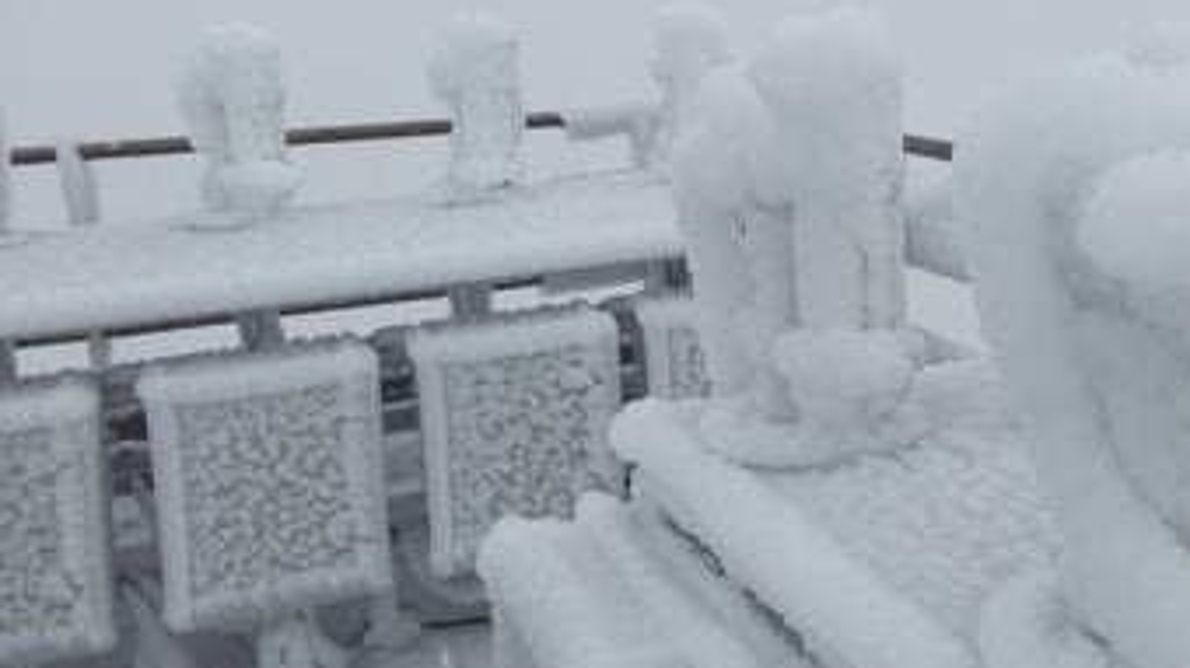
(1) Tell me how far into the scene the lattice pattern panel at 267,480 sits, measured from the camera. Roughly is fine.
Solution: 3.2 m
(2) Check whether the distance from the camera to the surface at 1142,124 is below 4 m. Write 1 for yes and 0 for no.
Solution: 1
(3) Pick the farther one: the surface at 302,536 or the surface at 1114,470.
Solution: the surface at 302,536
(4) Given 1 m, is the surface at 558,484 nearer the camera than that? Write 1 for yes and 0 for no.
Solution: 0
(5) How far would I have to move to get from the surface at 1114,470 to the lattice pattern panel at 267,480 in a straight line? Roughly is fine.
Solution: 1.7 m
